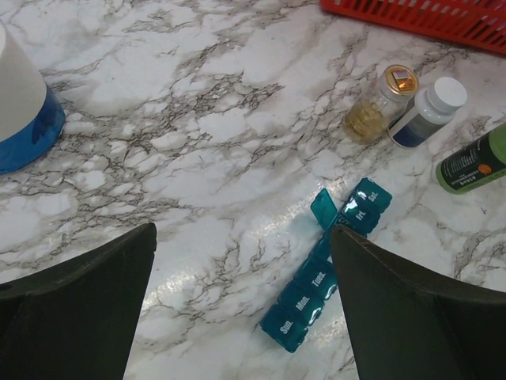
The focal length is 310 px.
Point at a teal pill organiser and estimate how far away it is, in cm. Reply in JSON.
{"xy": [287, 321], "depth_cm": 28.7}
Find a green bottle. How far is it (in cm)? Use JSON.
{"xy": [478, 164], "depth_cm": 33.6}
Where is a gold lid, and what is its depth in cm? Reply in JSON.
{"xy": [401, 79], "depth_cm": 31.3}
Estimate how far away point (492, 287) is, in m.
0.35
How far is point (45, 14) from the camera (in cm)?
38.9
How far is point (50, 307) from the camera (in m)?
0.07
